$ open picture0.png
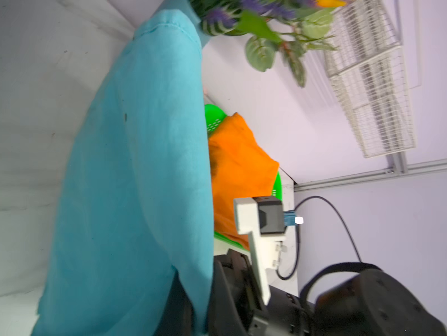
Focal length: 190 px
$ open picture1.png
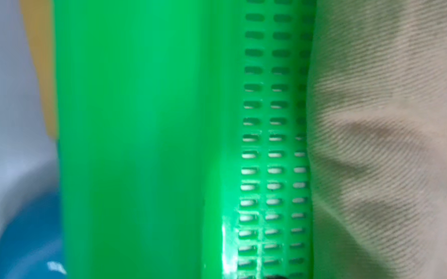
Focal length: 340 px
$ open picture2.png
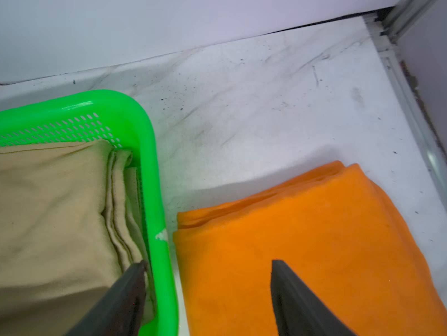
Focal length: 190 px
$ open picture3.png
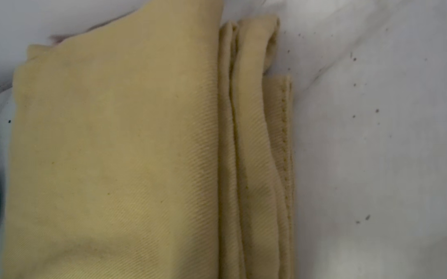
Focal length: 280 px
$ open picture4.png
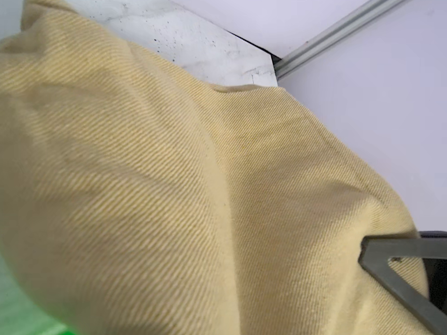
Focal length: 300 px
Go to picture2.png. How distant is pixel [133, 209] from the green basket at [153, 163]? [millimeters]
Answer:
82 mm
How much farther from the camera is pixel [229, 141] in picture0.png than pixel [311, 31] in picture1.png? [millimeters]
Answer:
312 mm
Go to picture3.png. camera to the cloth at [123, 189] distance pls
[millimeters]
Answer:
157 mm
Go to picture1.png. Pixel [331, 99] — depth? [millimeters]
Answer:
115 mm
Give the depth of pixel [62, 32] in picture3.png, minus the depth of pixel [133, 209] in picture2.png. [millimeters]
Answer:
41 mm
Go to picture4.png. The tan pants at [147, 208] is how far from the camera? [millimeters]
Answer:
88 mm
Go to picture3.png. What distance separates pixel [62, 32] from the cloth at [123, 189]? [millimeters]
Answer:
178 mm
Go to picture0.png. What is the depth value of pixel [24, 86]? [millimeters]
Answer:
246 mm
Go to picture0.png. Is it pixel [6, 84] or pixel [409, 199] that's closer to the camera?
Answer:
pixel [6, 84]
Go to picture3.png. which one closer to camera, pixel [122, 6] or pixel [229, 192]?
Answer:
pixel [229, 192]
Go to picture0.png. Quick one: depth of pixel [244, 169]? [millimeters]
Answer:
498 mm
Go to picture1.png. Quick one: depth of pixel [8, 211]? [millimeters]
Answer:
139 mm
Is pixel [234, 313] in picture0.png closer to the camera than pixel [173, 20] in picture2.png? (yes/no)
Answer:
yes
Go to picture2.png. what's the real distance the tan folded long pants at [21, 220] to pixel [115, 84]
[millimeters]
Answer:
222 mm
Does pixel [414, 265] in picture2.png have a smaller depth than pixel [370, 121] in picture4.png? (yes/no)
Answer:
yes
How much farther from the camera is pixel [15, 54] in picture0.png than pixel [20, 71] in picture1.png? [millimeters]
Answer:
118 mm
